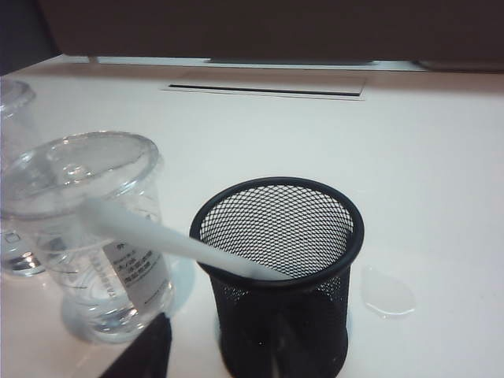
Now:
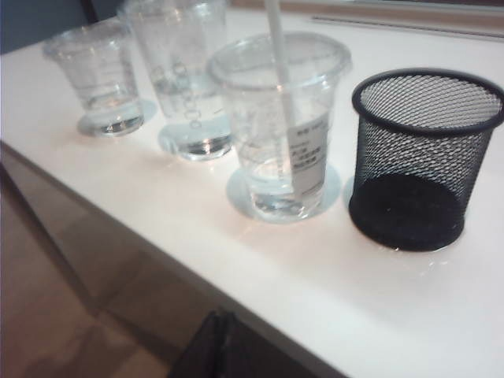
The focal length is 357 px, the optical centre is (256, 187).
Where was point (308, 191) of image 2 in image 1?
[151, 299]
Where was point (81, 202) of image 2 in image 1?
out of view
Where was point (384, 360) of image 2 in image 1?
out of view
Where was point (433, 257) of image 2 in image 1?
hidden
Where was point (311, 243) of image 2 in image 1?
hidden
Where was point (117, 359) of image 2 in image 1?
out of view
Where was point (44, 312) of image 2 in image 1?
out of view
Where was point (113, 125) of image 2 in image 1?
out of view
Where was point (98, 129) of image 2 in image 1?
out of view
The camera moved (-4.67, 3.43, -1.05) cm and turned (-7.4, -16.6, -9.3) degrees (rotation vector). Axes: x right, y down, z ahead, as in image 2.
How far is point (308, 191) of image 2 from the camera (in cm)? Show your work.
In image 1: (151, 299)
Lens distortion: small
With the camera's turn undone = (151, 299) rotated by (7.4, 16.6, 9.3) degrees = (247, 237)
Parallax in x = 247 − 308 = -61 px
Pixels from centre = 247 − 256 = -9 px
Depth = (focal length × move right − pixels from centre × move ahead) ÷ parallax = (357 × (-4.67) − (-9) × (-1.05)) ÷ (-61) = (-1667.19 − 9.45) ÷ (-61) = -1676.64 ÷ (-61) = 27.5 cm
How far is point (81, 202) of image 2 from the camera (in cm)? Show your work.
In image 1: out of view, so can't triangulate
Estimated depth ≈ 35.4 cm
